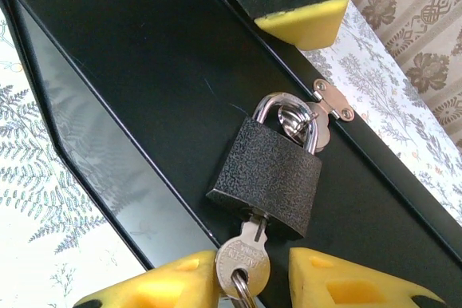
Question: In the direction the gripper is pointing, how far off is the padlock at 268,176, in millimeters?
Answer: Approximately 13 millimeters

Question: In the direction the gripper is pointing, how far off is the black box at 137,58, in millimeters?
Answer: Approximately 38 millimeters

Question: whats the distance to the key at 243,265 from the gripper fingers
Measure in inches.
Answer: Approximately 0.4 inches

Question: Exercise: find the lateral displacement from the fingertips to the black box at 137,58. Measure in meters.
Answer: 0.039 meters left

